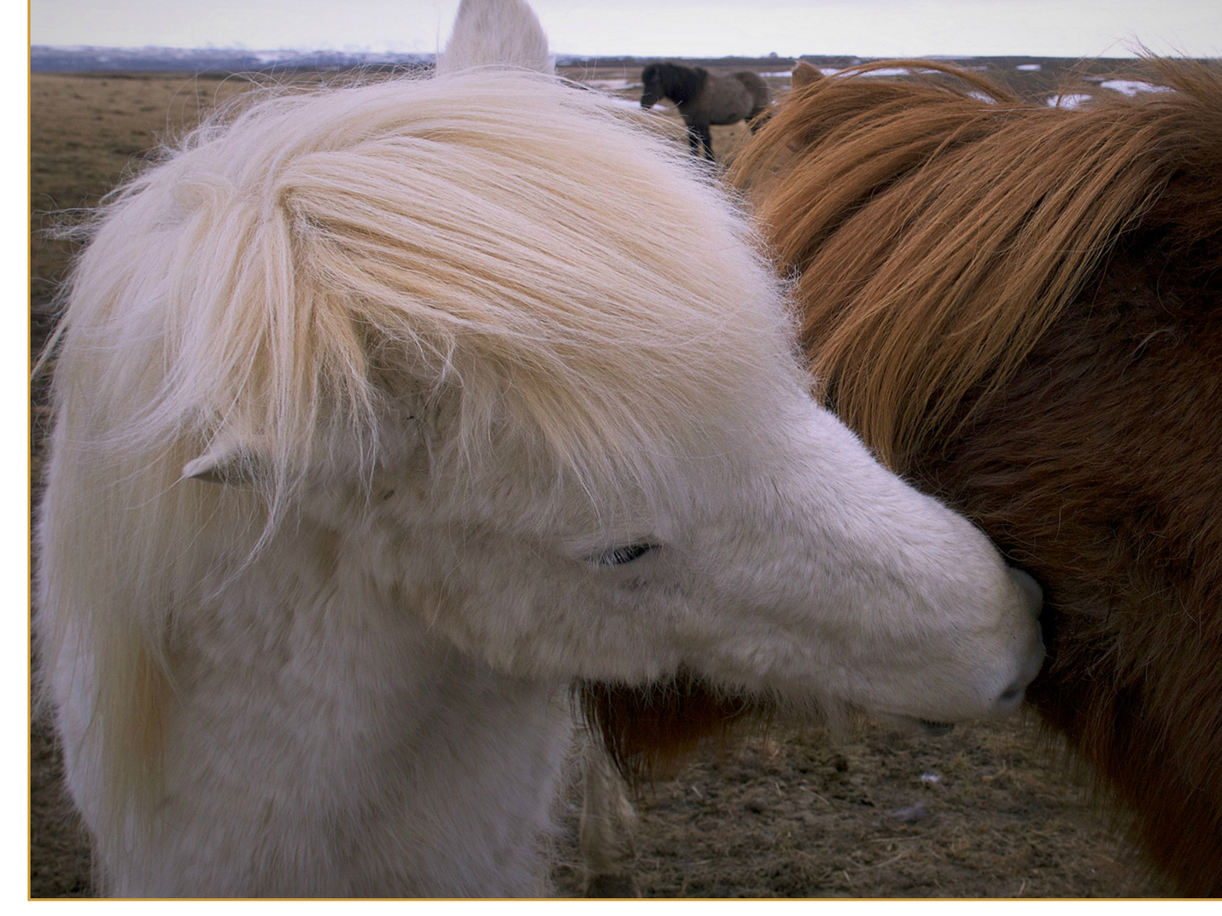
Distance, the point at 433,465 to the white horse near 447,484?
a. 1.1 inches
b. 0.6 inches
b
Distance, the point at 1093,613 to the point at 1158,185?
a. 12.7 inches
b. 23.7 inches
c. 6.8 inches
a
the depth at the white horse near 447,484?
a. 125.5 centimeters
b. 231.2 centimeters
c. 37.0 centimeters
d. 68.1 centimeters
d
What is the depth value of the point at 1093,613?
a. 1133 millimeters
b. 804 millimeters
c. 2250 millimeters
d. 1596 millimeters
b
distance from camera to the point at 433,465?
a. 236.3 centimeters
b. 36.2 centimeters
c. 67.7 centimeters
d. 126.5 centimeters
c
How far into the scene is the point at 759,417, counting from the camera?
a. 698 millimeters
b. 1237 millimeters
a
